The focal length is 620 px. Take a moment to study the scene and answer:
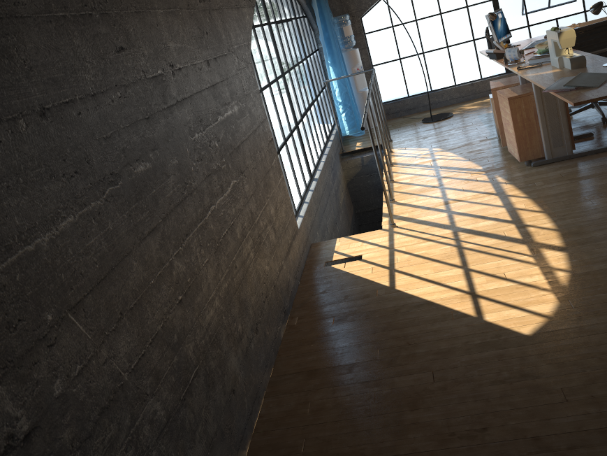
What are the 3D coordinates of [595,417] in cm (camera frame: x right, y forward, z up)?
(98, 215, -63)

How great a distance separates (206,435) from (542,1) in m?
18.7

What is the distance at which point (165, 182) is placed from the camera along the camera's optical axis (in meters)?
2.21

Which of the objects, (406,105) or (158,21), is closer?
(158,21)

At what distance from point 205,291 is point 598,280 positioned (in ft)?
6.10

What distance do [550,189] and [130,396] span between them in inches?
132

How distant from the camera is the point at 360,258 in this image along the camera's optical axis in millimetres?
6851

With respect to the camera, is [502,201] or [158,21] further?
[502,201]

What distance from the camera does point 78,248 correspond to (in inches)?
63.1

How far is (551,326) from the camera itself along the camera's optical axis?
2708mm

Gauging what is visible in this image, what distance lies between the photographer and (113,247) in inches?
69.8

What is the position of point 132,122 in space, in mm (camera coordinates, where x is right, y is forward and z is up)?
(-571, 2033, 353)

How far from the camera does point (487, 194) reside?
4436 mm

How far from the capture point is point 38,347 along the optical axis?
1.39 m

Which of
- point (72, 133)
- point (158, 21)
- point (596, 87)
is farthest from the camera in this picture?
point (596, 87)

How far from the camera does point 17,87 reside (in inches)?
57.6

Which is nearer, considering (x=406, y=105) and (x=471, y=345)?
(x=471, y=345)

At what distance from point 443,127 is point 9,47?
5.87 meters

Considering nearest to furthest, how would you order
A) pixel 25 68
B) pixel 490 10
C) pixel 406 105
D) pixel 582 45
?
pixel 25 68 → pixel 582 45 → pixel 406 105 → pixel 490 10

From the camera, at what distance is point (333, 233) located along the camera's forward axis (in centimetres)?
548

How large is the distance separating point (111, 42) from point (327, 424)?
1640 millimetres

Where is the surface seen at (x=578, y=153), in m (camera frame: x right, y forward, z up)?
(2.09, 4.65, 0.57)

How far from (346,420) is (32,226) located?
1522mm
